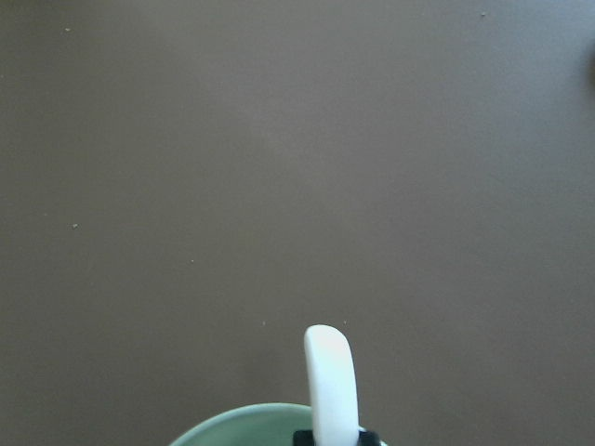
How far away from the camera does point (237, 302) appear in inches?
9.93

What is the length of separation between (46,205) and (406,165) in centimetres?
25.4

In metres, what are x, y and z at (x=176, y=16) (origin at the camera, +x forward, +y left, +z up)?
(0.376, 0.107, 0.180)

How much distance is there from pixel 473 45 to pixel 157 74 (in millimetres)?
242

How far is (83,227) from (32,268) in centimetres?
4.2

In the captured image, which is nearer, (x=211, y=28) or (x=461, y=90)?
(x=461, y=90)

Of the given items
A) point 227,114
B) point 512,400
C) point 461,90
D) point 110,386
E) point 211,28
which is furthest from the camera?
point 211,28

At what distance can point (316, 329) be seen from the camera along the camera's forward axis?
0.549 feet

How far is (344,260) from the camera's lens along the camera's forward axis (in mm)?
251

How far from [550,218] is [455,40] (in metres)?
0.148

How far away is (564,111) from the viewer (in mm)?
267

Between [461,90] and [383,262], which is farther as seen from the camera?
[461,90]

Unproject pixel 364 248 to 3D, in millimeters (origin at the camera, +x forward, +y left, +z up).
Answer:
(252, -39, -16)

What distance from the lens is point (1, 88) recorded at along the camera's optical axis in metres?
0.377

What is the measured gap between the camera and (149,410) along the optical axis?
0.769 feet

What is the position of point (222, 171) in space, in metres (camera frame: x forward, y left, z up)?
(0.295, 0.052, 0.034)

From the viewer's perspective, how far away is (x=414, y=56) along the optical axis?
0.308 m

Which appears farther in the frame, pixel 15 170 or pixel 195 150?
pixel 15 170

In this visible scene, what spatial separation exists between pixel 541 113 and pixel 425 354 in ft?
0.554

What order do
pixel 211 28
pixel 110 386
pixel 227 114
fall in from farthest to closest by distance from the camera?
pixel 211 28
pixel 227 114
pixel 110 386

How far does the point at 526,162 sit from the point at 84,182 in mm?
298

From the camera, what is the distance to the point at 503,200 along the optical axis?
24.9 centimetres

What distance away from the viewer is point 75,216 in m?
0.301
